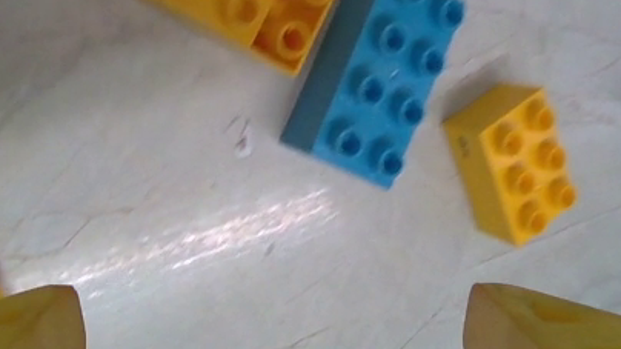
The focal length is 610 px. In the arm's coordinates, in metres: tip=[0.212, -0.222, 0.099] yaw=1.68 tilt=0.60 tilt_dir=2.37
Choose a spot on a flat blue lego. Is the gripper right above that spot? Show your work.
Flat blue lego: pixel (377, 73)
Spot straight below the gripper: (130, 196)
Error right in the picture ≈ 0.068 m
Error up in the picture ≈ 0.033 m
Picture right, in the arm's axes = (cos(yaw), sin(yaw)) = (cos(1.68), sin(1.68)) = (-0.109, 0.994)
Picture up, in the arm's axes = (-sin(yaw), cos(yaw)) = (-0.994, -0.109)
Move = error right × picture right + error up × picture up = 0.068 × (-0.109, 0.994) + 0.033 × (-0.994, -0.109) = (-0.040, 0.064) m
Goal = tip + move = (0.212, -0.222) + (-0.040, 0.064) = (0.172, -0.158) m
Length of the move = √((-0.040)² + 0.064²) = 0.075 m
Lined up (within 0.02 m)? 0.075 ≥ 0.02, so no
